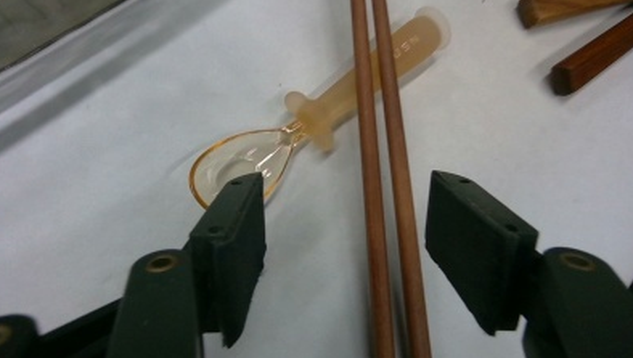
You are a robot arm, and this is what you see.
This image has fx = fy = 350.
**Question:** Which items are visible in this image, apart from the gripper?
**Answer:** A spoon, chopsticks and other wooden pieces.

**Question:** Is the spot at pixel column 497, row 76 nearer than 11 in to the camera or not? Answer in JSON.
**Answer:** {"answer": true}

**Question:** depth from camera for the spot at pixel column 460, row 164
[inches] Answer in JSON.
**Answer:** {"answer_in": 6.2}

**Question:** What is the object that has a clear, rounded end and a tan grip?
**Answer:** It is a small spoon.

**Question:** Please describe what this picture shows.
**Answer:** The picture shows the dark jaws of a gripper over a white surface on which various utensils are lying.

